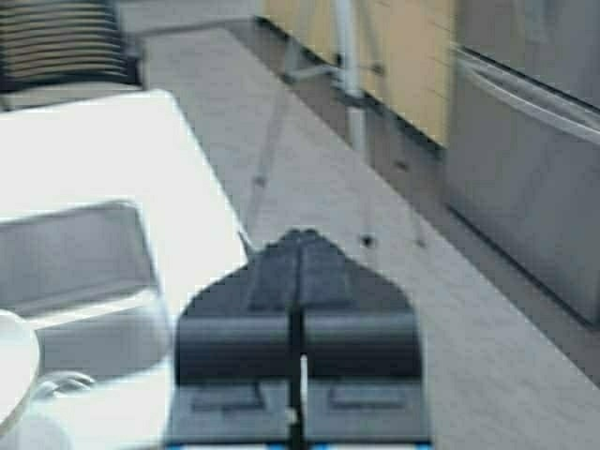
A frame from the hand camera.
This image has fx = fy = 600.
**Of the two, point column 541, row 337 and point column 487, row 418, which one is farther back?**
point column 541, row 337

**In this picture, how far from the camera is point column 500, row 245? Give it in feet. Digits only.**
7

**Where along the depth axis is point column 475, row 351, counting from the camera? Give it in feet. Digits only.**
6

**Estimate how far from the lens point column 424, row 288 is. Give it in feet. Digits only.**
7

